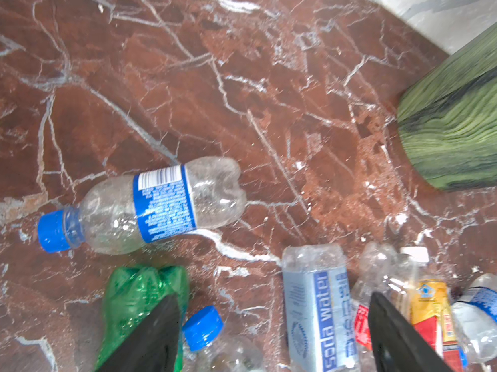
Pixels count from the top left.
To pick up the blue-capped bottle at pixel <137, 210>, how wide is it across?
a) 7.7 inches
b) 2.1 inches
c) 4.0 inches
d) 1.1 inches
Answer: b
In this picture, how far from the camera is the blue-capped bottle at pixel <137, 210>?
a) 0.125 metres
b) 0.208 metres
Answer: b
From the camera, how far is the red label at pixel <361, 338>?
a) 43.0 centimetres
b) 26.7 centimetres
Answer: b
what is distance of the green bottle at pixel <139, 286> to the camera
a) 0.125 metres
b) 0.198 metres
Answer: b
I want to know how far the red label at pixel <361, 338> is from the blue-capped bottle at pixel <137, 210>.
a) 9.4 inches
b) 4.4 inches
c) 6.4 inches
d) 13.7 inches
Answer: a
